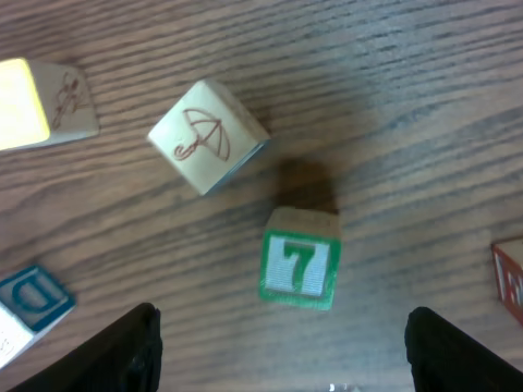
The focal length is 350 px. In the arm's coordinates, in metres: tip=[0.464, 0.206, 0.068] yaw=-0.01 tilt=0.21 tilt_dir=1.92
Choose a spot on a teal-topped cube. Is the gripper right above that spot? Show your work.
Teal-topped cube: at (301, 255)
Where the gripper would land: (300, 263)
Error right in the image: about 0.000 m
Error up in the image: about 0.003 m
Image right, in the arm's axes = (cos(yaw), sin(yaw)) = (cos(-0.01), sin(-0.01)) = (1.000, -0.010)
Image up, in the arm's axes = (-sin(yaw), cos(yaw)) = (0.010, 1.000)
Move = error right * image right + error up * image up = 0.000 * (1.000, -0.010) + 0.003 * (0.010, 1.000) = (0.000, 0.003) m
Target = tip + move = (0.464, 0.206) + (0.000, 0.003) = (0.464, 0.209) m
Distance to move = sqrt(0.000^2 + 0.003^2) = 0.003 m
Lined up (within 0.02 m)? 0.003 < 0.02, so yes
